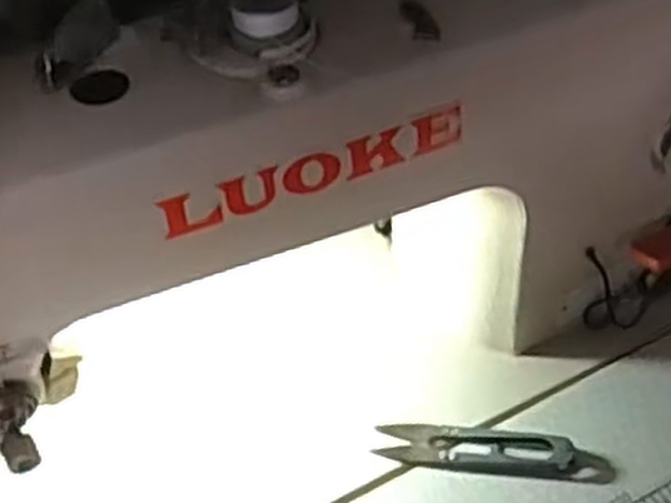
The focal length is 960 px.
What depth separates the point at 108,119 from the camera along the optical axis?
34.9 cm

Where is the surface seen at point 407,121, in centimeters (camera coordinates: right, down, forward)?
(3.0, -5.1, 38.1)

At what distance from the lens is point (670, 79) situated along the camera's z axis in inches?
17.08

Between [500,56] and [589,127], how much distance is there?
0.070m

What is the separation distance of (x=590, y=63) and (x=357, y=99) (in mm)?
108

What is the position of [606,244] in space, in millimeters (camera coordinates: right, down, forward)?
(147, -4, 509)

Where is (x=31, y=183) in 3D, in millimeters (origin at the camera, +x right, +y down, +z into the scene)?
(-101, -23, 332)

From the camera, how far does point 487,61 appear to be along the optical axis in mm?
381

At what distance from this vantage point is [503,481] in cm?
48.3

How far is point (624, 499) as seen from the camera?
47.5 centimetres

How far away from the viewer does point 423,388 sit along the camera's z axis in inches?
20.59

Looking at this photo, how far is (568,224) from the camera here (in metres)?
0.476

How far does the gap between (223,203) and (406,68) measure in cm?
8.8

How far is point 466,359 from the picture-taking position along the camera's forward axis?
1.739ft

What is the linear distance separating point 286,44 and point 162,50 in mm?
48

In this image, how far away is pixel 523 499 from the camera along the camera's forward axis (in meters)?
0.475
